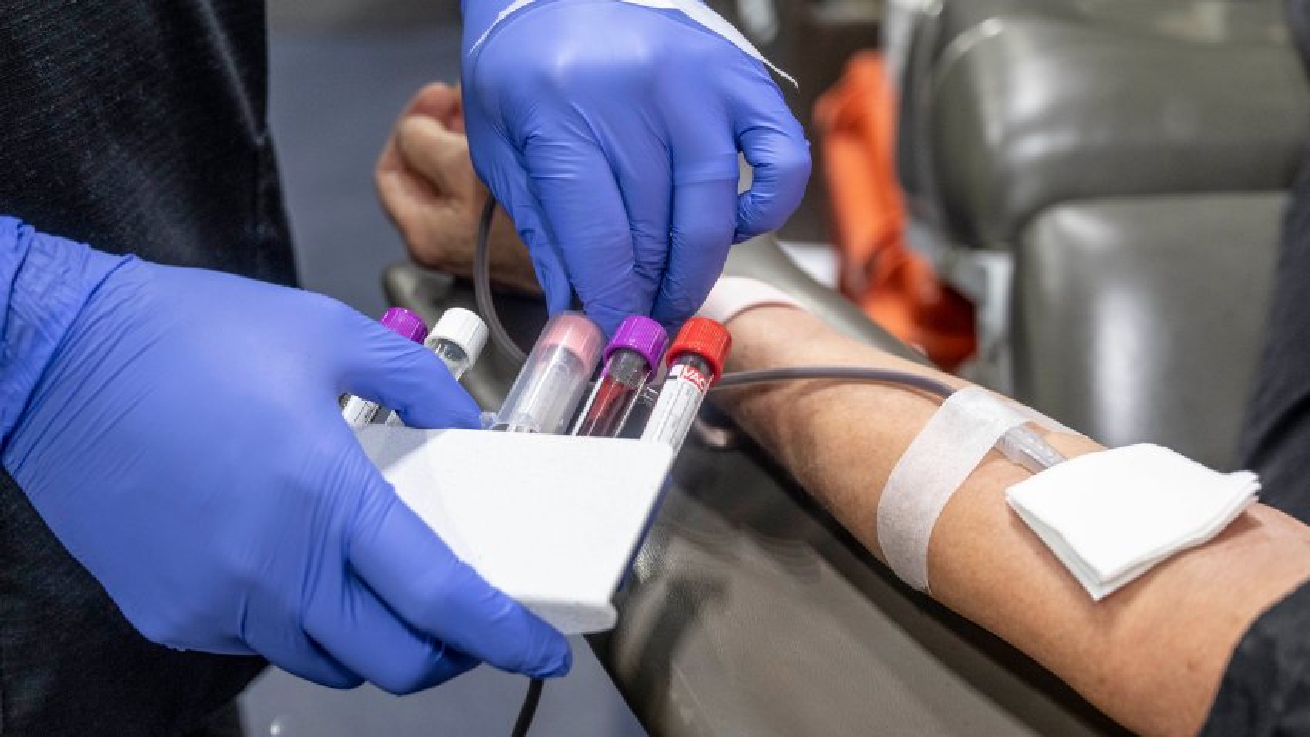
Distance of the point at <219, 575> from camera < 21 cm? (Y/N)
N.

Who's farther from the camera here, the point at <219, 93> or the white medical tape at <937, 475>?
The point at <219, 93>.

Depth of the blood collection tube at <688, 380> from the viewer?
Roughly 45.7 cm.

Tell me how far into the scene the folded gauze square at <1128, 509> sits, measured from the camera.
Roughly 42.1 cm.

